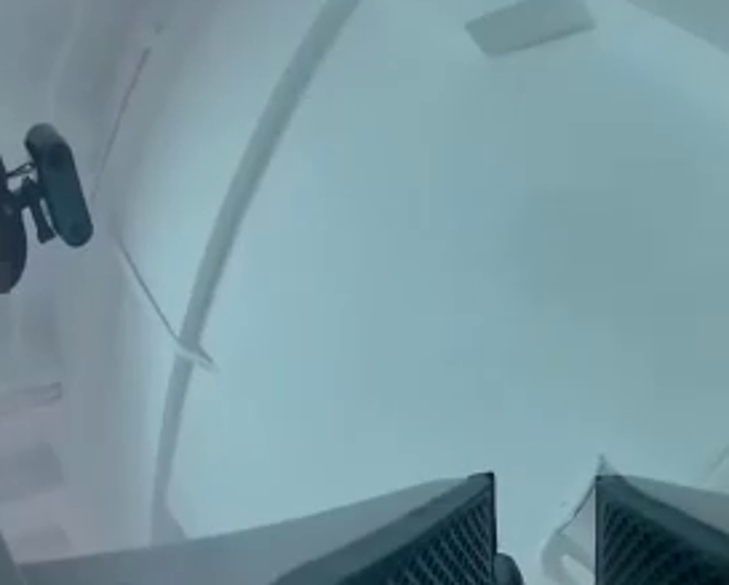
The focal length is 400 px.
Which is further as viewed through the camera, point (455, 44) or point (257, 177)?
point (257, 177)

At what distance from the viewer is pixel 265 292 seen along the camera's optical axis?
1.19m

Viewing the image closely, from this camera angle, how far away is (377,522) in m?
0.08

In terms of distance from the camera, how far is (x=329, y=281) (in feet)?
3.40

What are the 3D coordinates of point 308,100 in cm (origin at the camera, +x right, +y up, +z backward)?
(-17.2, 49.9, -106.9)

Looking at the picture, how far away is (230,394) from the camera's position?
1.35m

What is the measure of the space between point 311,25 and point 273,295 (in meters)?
0.71

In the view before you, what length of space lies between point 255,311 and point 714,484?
46.98 inches

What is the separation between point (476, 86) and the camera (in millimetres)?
765

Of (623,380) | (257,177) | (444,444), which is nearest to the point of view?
(623,380)

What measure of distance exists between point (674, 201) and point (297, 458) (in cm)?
114.9

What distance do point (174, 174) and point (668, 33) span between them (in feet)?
4.72

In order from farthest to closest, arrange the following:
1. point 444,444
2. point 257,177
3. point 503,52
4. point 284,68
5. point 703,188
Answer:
point 257,177
point 284,68
point 444,444
point 503,52
point 703,188

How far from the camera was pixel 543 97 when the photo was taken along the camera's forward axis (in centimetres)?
67.7

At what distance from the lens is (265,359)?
3.997 ft

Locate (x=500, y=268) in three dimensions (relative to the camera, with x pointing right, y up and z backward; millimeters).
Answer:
(258, 46, -754)

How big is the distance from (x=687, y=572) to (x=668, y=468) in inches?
29.74

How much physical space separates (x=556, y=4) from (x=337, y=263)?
2.400 ft

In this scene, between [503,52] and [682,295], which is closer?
[682,295]

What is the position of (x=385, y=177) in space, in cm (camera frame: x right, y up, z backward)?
(3.9, 25.7, -91.7)

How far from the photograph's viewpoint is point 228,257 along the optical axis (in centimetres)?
129.8

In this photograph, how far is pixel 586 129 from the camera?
629mm

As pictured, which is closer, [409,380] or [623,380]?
[623,380]
